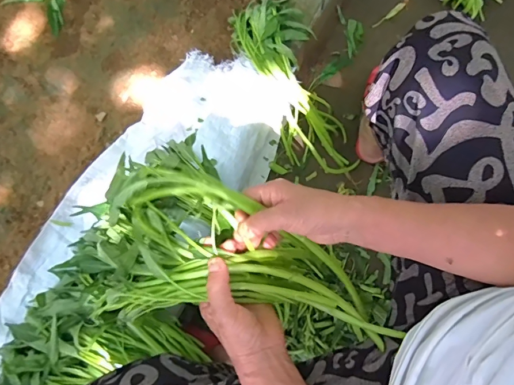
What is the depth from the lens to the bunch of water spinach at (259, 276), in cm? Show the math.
Edge pixels: (89, 299), (402, 337)
True size parallel to the image plane ≈ 36.8 cm
Size in pixels = √((402 − 89)² + (337 − 299)²) = 315 px
Focal length ≈ 390 px
Depth = focal length × true size / size in pixels = 390 × 36.8 / 315 = 45.6 cm
